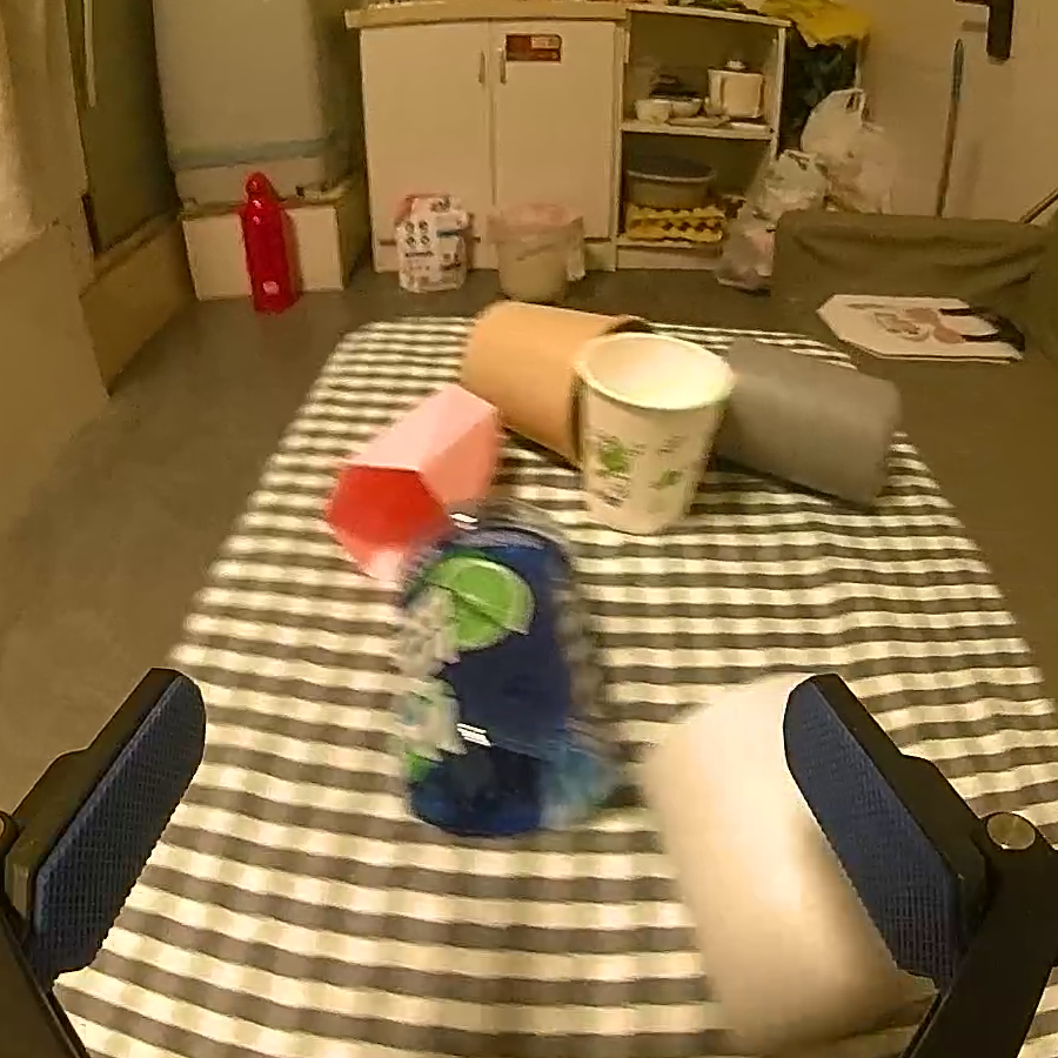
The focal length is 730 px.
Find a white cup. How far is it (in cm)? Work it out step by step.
Pixel: (651, 394)
Edge pixels: (608, 524), (666, 336)
Size in pixels = √((666 - 608)² + (524 - 336)²) = 197 px
Actual size ≈ 10.0 cm
Depth = focal length · actual size / size in pixels = 730 · 10.0 / 197 = 37.1 cm
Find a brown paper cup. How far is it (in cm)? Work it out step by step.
Pixel: (521, 352)
Edge pixels: (507, 427), (567, 310)
Size in pixels = √((567 - 507)² + (427 - 310)²) = 131 px
Actual size ≈ 7.3 cm
Depth = focal length · actual size / size in pixels = 730 · 7.3 / 131 = 40.7 cm
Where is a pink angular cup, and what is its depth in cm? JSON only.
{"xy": [430, 462], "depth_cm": 31.1}
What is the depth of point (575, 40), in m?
1.72
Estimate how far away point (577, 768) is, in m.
0.20
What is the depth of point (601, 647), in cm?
30.1
